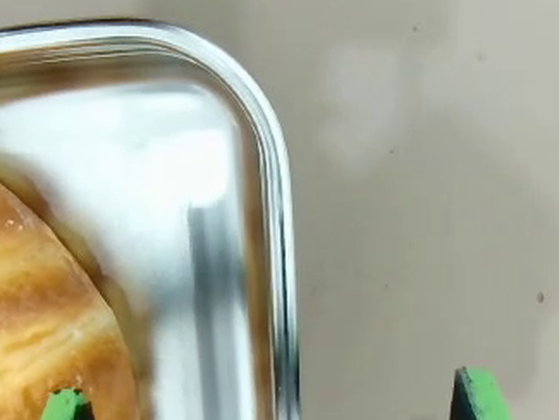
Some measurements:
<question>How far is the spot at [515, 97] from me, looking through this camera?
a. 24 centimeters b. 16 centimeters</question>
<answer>b. 16 centimeters</answer>
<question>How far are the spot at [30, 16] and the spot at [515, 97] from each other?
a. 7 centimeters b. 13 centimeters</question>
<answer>b. 13 centimeters</answer>
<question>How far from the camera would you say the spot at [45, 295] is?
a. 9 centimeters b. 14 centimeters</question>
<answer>b. 14 centimeters</answer>
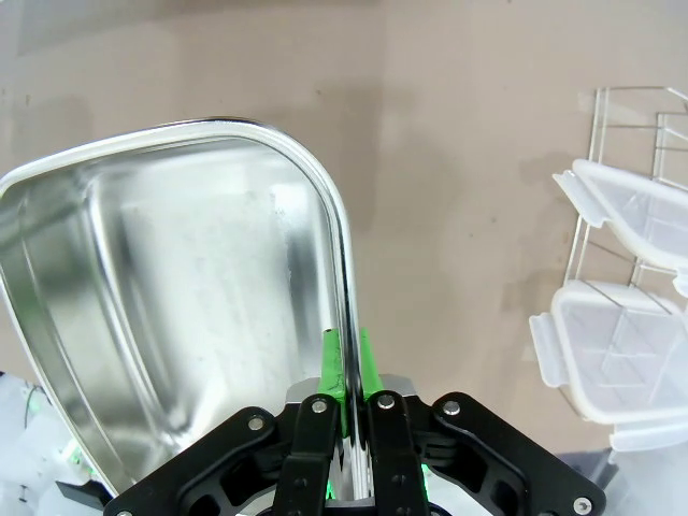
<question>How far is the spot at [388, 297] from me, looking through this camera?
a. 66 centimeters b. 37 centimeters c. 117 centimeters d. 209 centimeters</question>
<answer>b. 37 centimeters</answer>
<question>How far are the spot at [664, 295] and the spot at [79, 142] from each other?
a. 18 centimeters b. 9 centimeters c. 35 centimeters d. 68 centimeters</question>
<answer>d. 68 centimeters</answer>
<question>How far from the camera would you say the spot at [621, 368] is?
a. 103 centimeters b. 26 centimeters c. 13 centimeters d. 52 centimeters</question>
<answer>b. 26 centimeters</answer>
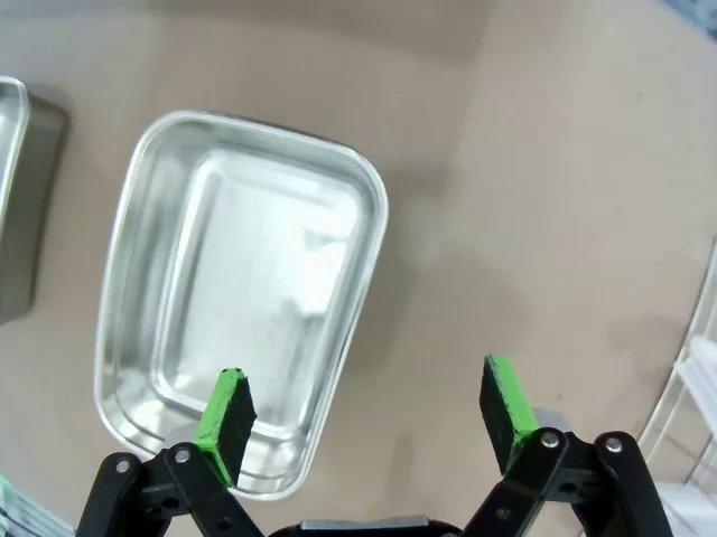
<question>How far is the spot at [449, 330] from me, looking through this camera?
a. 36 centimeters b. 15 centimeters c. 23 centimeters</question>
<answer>c. 23 centimeters</answer>
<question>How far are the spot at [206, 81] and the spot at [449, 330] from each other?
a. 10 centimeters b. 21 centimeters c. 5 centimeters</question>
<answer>b. 21 centimeters</answer>
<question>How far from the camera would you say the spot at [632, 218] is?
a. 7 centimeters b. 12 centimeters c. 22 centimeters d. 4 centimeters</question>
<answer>c. 22 centimeters</answer>
